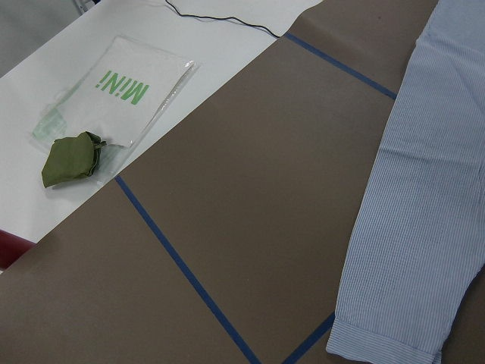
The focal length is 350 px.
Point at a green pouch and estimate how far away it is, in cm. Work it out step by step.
Position in the image: (73, 159)
Opposite edges: (45, 164), (100, 151)
Size in pixels = √((100 − 45)² + (164 − 151)²) = 57 px
True size ≈ 12.2 cm
Depth = focal length × true size / size in pixels = 350 × 12.2 / 57 = 74.9 cm
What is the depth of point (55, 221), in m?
0.72
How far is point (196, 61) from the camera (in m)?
0.84
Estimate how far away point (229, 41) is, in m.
0.84
